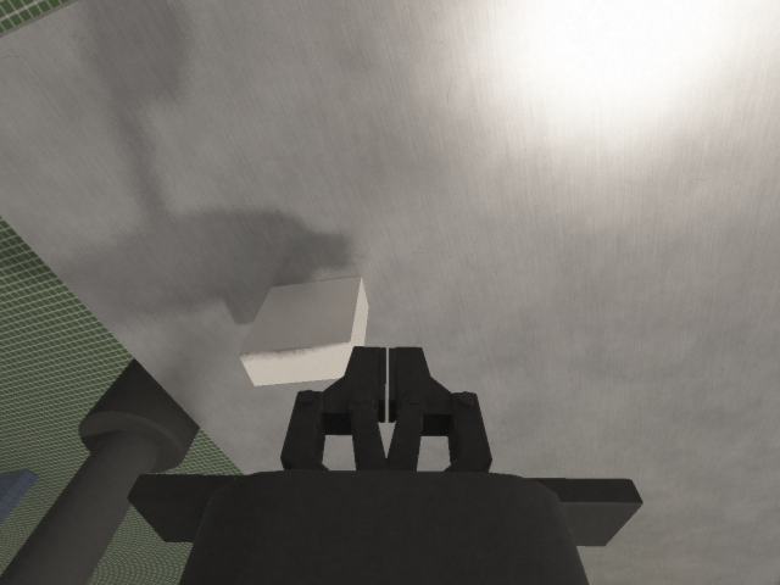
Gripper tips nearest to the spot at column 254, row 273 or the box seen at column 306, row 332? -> The answer is the box seen at column 306, row 332.
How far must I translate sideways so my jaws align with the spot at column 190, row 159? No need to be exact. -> 4 inches left, approximately.
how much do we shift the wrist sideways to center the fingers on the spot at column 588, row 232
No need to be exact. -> For the spot at column 588, row 232: 5 inches right.
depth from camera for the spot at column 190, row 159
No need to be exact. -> Looks like 8 inches.
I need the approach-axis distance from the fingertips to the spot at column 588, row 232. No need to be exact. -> 4 inches more.
